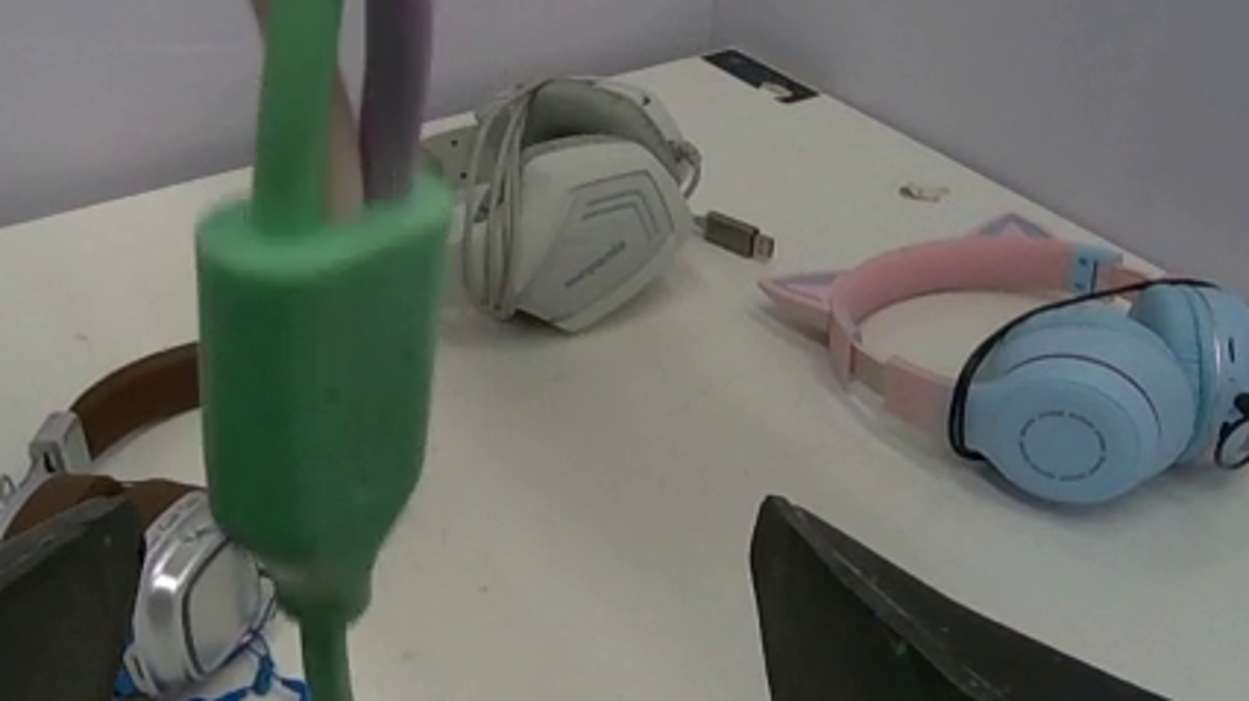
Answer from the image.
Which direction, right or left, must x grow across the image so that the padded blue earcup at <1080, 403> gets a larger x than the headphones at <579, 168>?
right
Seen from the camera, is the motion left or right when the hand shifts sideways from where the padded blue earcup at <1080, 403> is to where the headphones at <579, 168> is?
left
